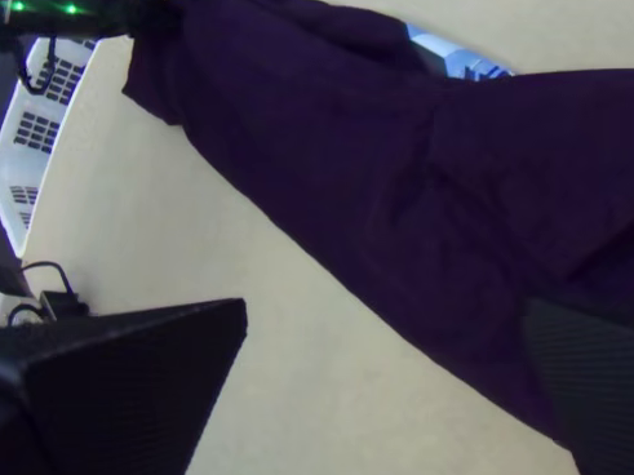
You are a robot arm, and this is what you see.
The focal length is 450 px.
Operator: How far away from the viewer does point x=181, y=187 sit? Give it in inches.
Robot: Around 16.4 in
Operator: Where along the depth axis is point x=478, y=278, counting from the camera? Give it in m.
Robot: Around 0.231 m
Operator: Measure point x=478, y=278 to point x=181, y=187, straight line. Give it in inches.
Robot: Around 11.6 in
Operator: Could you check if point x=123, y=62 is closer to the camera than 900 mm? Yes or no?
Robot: Yes
